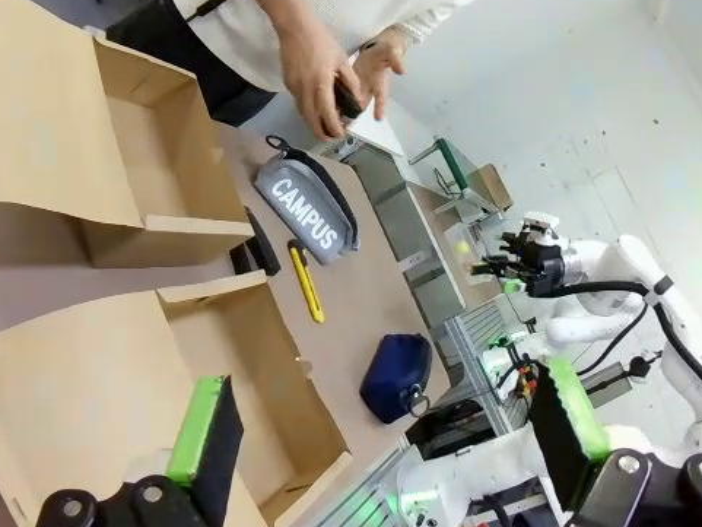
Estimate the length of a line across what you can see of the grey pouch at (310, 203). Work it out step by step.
Actual size ≈ 21.8 cm
Edges: (273, 158), (350, 250)
Size in the image = sqrt((350 - 273)^2 + (250 - 158)^2) = 120 px
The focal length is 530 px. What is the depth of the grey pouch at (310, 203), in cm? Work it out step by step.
Distance from the camera = focal length * actual size / size in the image = 530 * 21.8 / 120 = 96.3 cm
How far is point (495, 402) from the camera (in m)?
1.64
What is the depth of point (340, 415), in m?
0.77
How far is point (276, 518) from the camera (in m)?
0.44
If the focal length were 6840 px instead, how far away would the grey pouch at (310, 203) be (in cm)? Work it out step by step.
Distance from the camera = focal length * actual size / size in the image = 6840 * 21.8 / 120 = 1242.6 cm
